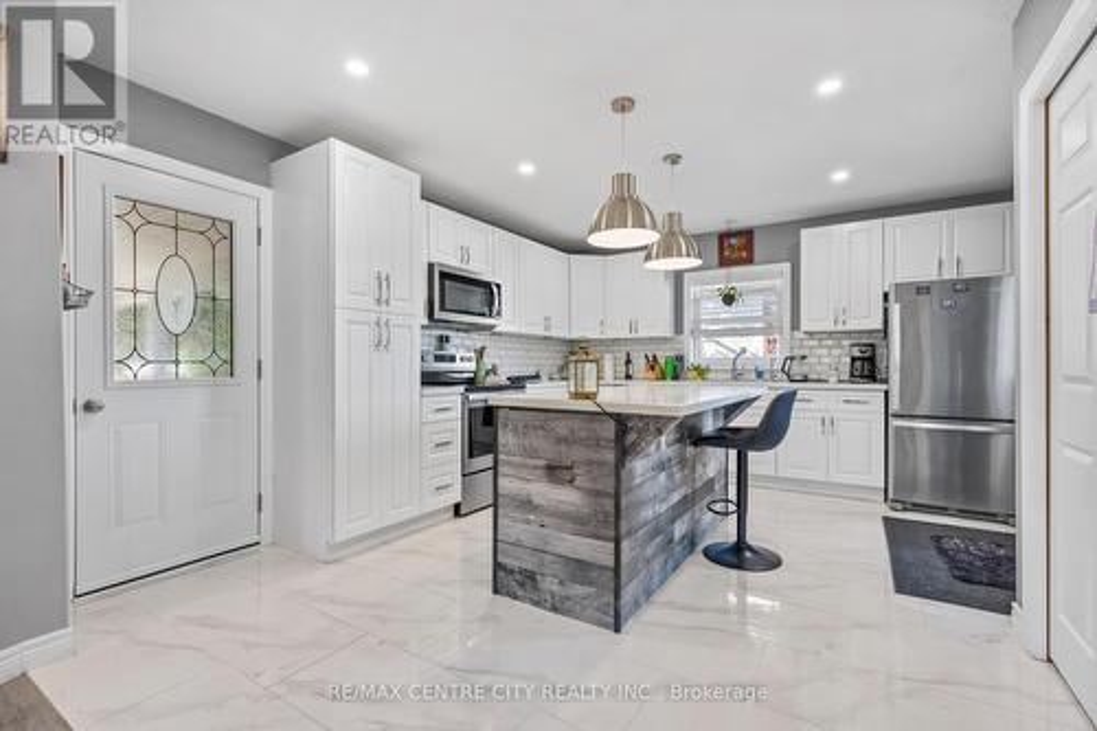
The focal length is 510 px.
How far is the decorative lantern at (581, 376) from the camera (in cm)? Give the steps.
Endpoints: (582, 345), (582, 399)
Physical size: about 24.0 cm
Apparent size = 399 - 345 = 54 px
Depth = focal length * physical size / apparent size = 510 * 24.0 / 54 = 226.7 cm
